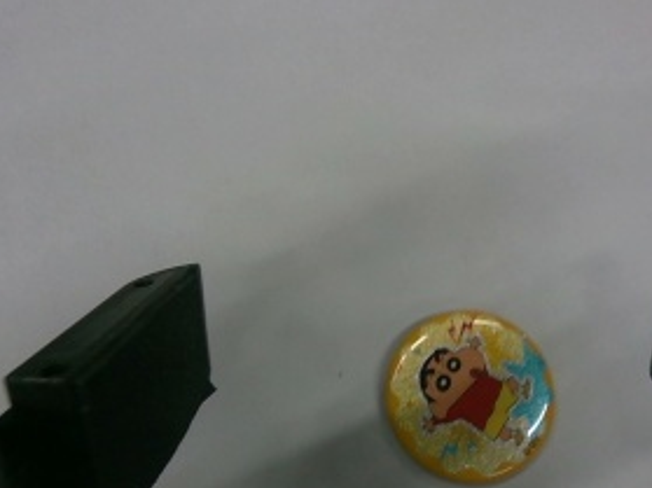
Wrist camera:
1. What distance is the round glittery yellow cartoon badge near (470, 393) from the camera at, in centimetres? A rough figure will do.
13
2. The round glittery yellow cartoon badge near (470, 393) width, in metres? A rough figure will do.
0.04
